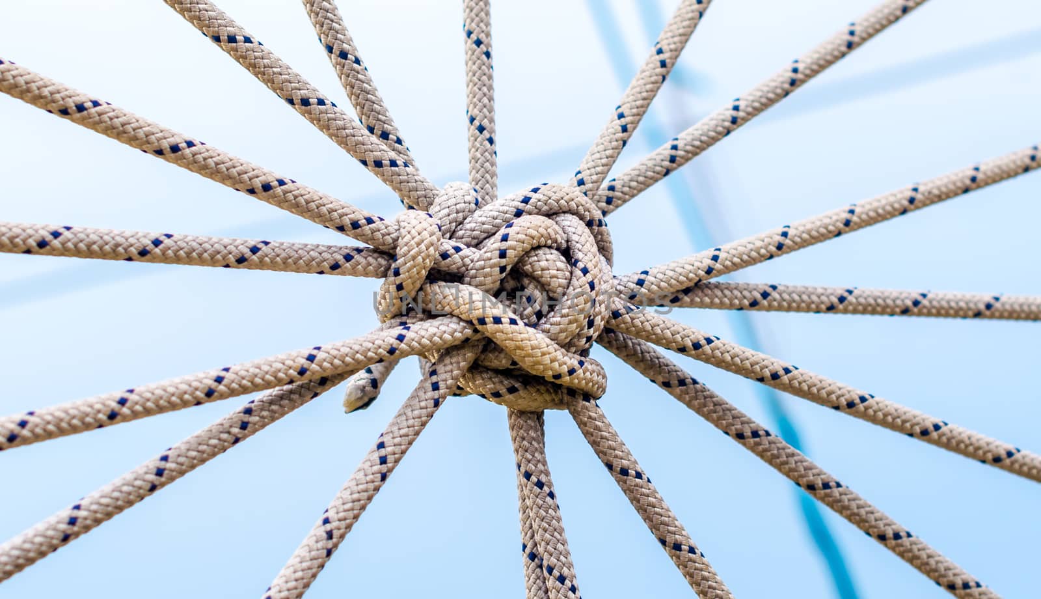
What depth would a depth sensor at the camera report for the central rope knot at (509, 288) (inches)?
16.4 inches.

Kindly provide the distance between the central rope knot at (509, 288) and the point at (341, 355). Answer in inches.
2.8 inches.

Checking: how far is the point at (341, 355) from my camera right now (inches)?
15.1 inches.

